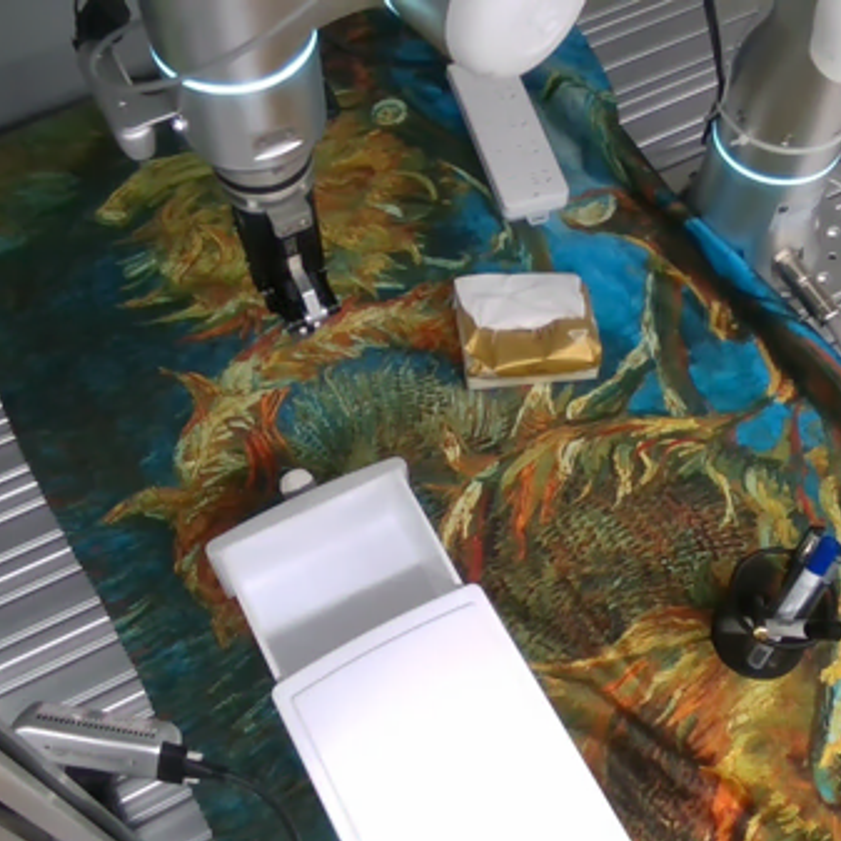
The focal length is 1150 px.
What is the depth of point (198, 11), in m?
0.63
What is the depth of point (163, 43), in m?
0.66
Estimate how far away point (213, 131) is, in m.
0.71
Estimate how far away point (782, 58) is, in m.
0.97
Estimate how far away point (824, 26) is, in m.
0.90
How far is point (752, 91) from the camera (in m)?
1.01
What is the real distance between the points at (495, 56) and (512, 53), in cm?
1.2
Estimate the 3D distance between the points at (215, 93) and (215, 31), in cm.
5.9
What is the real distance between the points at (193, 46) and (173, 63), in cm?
2.8
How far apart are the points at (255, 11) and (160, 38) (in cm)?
6.4
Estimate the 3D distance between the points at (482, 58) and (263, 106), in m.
0.15
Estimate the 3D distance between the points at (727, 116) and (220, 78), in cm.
55.2
